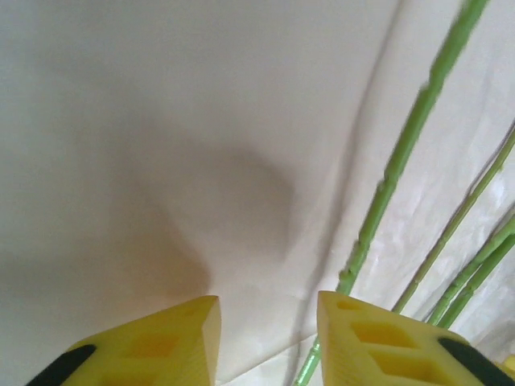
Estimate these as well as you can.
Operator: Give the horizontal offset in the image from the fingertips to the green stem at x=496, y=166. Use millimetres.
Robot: 107 millimetres to the right
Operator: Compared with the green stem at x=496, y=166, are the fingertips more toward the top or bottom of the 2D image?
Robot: bottom
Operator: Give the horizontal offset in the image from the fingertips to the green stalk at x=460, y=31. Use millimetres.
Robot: 61 millimetres to the right
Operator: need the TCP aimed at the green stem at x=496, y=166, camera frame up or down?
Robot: up
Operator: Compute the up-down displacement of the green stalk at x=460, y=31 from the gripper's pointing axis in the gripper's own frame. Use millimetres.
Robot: 75 millimetres up
